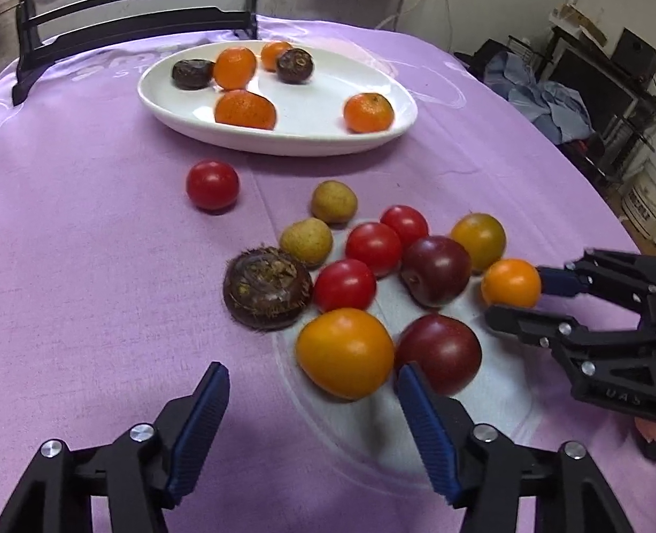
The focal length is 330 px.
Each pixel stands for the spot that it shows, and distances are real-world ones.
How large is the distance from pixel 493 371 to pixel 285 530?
136mm

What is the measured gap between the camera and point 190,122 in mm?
180

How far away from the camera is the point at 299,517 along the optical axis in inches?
4.02

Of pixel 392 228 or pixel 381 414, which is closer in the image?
pixel 381 414

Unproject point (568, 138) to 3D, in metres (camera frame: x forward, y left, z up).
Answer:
(0.768, -0.752, 0.410)

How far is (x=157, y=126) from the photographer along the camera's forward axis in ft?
0.751

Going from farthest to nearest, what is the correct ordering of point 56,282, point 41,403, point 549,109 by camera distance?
point 549,109 > point 56,282 > point 41,403

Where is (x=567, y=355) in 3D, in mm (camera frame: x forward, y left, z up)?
(123, -116, -40)

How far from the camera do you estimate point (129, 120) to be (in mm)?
229

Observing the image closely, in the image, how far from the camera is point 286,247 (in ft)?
0.554

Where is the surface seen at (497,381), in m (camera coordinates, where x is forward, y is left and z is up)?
(0.160, -0.096, -0.063)

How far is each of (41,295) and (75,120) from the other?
19.7 centimetres

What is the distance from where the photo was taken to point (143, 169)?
196mm

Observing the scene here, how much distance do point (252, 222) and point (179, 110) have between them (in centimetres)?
14.8

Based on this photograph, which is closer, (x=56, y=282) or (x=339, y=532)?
(x=339, y=532)

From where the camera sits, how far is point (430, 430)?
0.256 ft

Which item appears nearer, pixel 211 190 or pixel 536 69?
pixel 211 190

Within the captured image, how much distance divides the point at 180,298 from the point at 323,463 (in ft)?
0.334

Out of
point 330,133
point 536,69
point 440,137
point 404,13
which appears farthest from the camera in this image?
point 536,69

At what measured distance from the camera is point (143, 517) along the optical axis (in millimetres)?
41

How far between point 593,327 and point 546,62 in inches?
61.28

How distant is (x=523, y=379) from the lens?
0.538 ft

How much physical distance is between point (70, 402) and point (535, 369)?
25.5cm
